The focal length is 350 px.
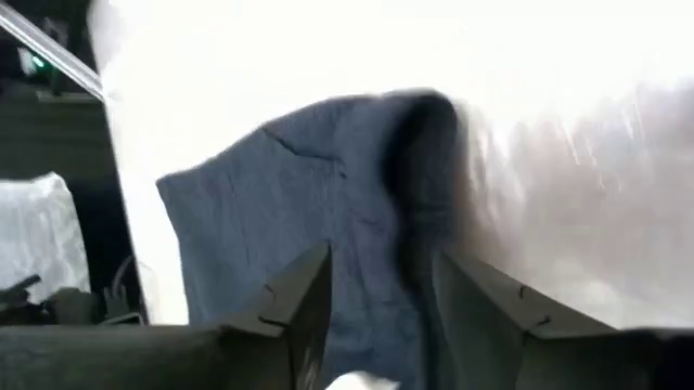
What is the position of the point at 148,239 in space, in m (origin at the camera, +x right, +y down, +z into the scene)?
(-0.236, 0.051, 0.411)

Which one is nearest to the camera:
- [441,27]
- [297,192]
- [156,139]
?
[441,27]

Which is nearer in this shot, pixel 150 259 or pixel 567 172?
pixel 567 172

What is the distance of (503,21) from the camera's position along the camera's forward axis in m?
0.14

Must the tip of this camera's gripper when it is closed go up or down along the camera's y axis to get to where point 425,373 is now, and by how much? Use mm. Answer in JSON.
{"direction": "down", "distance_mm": 63}

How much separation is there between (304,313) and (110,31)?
51.2 cm

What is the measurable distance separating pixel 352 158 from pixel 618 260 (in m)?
0.11

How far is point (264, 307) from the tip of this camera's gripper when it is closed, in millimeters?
51

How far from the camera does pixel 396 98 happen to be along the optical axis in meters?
0.15

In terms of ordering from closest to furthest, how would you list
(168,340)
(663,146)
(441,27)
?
(168,340), (663,146), (441,27)

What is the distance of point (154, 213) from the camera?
0.39 metres

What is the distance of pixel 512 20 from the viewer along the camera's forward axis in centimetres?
13.3

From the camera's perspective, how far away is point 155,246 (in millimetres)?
398

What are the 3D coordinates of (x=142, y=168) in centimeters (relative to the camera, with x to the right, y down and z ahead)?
(-23.6, -3.3, 40.1)

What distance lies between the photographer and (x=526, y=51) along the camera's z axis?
0.13 meters

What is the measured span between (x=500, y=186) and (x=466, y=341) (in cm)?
8.1

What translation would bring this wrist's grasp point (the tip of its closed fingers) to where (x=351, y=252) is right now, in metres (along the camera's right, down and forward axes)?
(-0.009, 0.010, 0.071)

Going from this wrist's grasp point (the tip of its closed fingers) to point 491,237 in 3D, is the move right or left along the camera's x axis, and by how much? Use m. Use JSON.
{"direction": "right", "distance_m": 0.050}

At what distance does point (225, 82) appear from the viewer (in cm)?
26.9

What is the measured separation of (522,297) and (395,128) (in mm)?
99

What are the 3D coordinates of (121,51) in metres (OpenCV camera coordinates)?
(-0.267, -0.172, 0.410)

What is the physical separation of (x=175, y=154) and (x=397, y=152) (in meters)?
0.27

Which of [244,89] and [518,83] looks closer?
[518,83]

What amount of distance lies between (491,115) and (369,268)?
0.292ft

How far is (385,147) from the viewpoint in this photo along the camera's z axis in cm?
15.6

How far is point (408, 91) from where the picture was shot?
0.17m

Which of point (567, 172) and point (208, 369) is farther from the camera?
point (567, 172)
